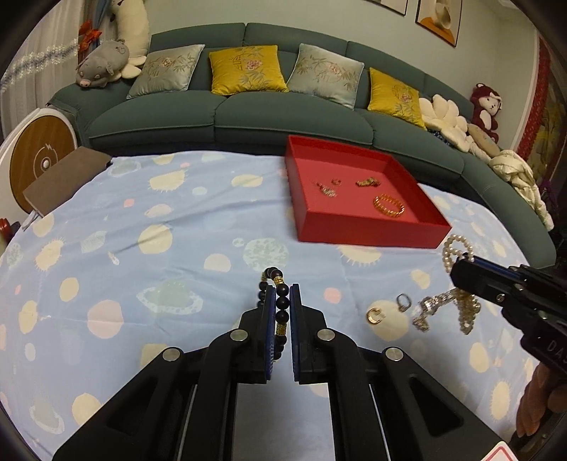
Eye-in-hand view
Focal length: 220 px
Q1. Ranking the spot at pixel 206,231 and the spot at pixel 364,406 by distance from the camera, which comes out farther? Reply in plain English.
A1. Ranking the spot at pixel 206,231 and the spot at pixel 364,406 by depth, the farther comes out as the spot at pixel 206,231.

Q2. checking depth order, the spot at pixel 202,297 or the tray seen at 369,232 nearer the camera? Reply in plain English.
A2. Comparing the spot at pixel 202,297 with the tray seen at 369,232, the nearer to the camera is the spot at pixel 202,297.

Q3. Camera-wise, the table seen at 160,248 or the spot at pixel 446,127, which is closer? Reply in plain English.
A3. When the table seen at 160,248 and the spot at pixel 446,127 are compared by distance to the camera, the closer is the table seen at 160,248.

